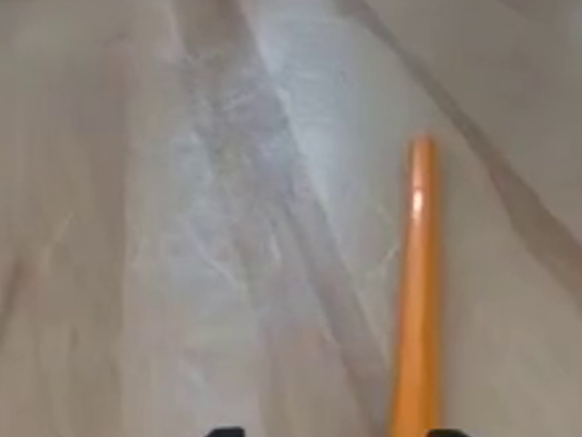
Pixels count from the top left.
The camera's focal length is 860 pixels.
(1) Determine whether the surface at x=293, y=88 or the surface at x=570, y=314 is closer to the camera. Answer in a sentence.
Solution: Weighing the surface at x=293, y=88 against the surface at x=570, y=314 for camera distance, the nearer is the surface at x=570, y=314.
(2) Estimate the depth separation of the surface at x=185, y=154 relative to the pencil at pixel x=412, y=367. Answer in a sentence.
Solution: Subtracting the depth of the pencil at pixel x=412, y=367 from that of the surface at x=185, y=154 gives 8.9cm.
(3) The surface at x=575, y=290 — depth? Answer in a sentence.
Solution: The distance between the lens and the surface at x=575, y=290 is 15.6cm.
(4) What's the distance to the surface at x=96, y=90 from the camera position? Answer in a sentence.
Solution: Judging by eye, the surface at x=96, y=90 is 27.1cm from the camera.
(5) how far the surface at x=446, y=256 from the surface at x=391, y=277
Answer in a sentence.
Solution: The straight-line distance between the surface at x=446, y=256 and the surface at x=391, y=277 is 1.2cm.
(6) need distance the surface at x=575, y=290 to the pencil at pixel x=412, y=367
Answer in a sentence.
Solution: The distance from the surface at x=575, y=290 to the pencil at pixel x=412, y=367 is 4.0cm.
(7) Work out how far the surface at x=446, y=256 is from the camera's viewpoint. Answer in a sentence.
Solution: The distance between the lens and the surface at x=446, y=256 is 16.9cm.
